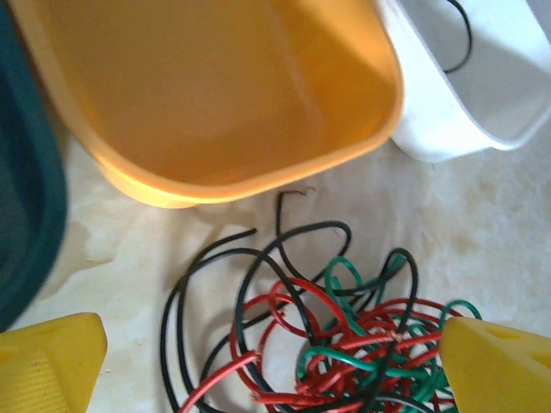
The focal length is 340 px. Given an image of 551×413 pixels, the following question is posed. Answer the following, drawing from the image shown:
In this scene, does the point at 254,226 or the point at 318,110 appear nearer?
the point at 254,226

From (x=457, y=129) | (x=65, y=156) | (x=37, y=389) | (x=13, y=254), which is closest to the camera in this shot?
(x=37, y=389)

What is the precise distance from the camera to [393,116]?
0.167m

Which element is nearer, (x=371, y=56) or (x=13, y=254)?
(x=13, y=254)

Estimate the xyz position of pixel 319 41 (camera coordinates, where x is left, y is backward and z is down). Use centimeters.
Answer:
(-3.1, -20.9, -10.4)

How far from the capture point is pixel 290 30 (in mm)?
223

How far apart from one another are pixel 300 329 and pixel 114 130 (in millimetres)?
140

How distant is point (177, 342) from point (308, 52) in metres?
0.187

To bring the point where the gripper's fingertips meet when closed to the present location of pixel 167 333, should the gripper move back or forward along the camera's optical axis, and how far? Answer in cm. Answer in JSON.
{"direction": "forward", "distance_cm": 6.7}

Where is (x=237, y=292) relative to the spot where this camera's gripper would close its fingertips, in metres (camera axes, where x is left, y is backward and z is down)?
(0.018, -0.087, 0.010)

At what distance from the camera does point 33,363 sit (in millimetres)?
68

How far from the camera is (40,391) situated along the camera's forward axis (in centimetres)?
7.1

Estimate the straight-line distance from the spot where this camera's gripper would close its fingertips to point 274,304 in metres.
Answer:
0.079

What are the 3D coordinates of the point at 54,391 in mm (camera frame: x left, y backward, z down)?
(48, -75, 41)

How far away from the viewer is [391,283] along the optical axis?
228 mm

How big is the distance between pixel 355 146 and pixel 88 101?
0.131 meters

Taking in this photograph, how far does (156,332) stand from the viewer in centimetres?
15.9

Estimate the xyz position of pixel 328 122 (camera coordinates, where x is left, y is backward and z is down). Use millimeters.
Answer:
(-37, -214, -55)

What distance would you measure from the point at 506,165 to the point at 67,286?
37.2 cm

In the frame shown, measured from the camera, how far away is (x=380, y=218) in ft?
0.780

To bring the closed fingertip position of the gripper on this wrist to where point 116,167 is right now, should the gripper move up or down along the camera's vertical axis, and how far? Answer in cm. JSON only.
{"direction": "up", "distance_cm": 4.7}

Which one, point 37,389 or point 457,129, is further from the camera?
point 457,129

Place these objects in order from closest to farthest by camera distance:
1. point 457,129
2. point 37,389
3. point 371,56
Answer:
point 37,389, point 371,56, point 457,129

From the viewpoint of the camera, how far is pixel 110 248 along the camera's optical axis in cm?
15.9

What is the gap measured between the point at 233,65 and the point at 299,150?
2.59 inches

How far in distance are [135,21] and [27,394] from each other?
18.7 cm

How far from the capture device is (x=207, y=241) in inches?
7.09
